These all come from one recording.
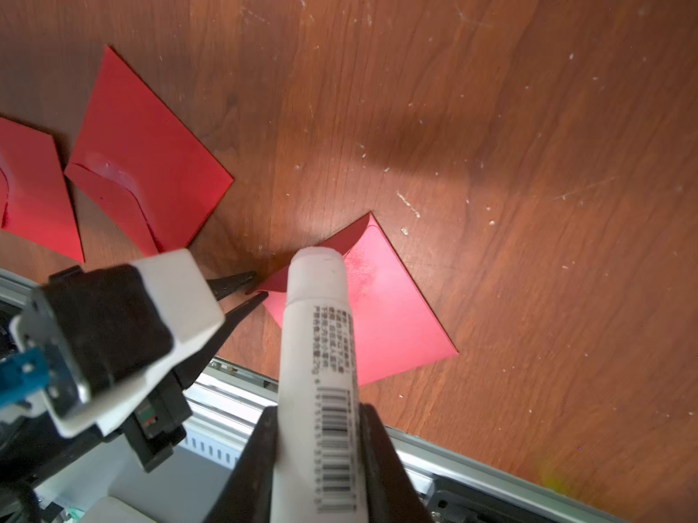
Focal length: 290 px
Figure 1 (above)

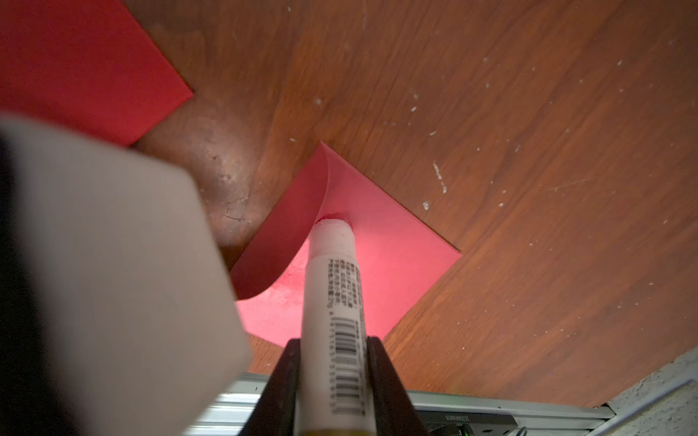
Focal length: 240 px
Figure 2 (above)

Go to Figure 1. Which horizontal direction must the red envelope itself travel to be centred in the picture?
right
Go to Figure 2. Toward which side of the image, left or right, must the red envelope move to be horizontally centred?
right
